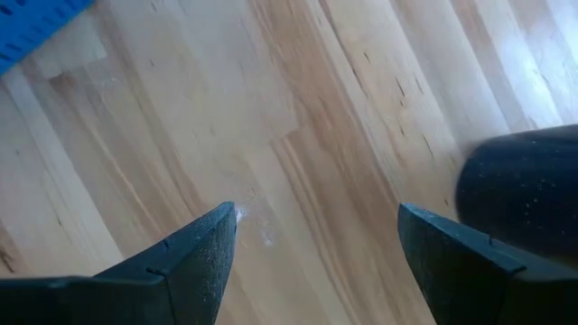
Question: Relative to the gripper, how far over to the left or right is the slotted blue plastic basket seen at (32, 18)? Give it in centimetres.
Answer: Looks like 14.3 centimetres left.

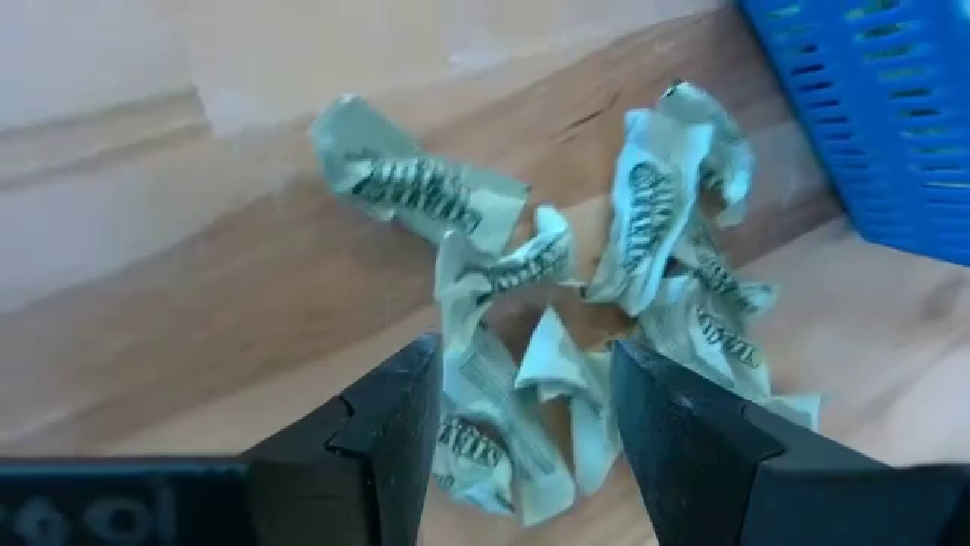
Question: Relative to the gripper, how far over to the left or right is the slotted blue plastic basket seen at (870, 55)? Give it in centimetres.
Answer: Looks like 9.7 centimetres right.

